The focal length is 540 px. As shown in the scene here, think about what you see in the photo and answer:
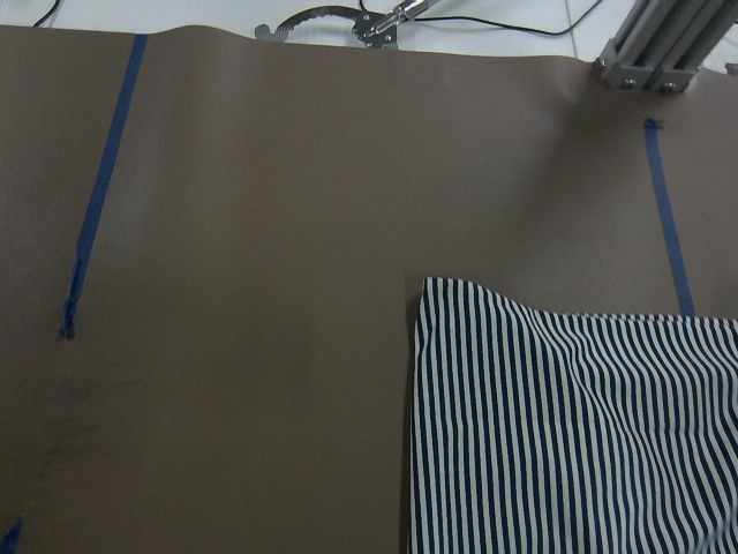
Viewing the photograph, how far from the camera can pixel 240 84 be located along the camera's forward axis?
0.411 metres

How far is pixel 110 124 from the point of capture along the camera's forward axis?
389mm

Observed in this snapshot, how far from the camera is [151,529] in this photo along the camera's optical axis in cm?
28.5

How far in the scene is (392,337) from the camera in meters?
0.336

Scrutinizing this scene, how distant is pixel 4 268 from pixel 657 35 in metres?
0.474

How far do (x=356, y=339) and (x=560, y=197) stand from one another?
0.596 ft

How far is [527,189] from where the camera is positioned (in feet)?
1.268

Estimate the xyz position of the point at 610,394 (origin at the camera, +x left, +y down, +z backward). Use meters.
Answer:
(-0.146, 0.069, -0.325)

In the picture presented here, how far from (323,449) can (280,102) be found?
25.6 centimetres

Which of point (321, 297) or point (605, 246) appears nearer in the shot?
point (321, 297)

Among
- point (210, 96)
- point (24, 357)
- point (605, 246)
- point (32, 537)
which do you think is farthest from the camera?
point (210, 96)

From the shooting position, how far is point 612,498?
0.301m

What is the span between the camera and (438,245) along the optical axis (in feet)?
1.195

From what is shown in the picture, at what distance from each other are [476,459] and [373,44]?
1.391 feet

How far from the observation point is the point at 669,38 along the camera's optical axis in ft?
1.266

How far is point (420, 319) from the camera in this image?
0.339m

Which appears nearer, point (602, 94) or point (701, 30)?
point (701, 30)

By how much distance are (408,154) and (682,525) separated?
0.945 ft

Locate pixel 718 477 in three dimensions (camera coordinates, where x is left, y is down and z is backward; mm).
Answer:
(-202, 114, -308)

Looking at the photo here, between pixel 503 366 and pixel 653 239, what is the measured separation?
14.9 centimetres

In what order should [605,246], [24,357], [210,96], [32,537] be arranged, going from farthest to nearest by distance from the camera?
[210,96], [605,246], [24,357], [32,537]

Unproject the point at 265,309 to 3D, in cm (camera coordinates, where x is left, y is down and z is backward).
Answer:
(6.5, 1.9, -33.8)

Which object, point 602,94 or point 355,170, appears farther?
point 602,94
